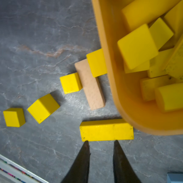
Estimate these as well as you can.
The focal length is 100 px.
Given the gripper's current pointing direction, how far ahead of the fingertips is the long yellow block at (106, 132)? 63 mm along the approach axis.
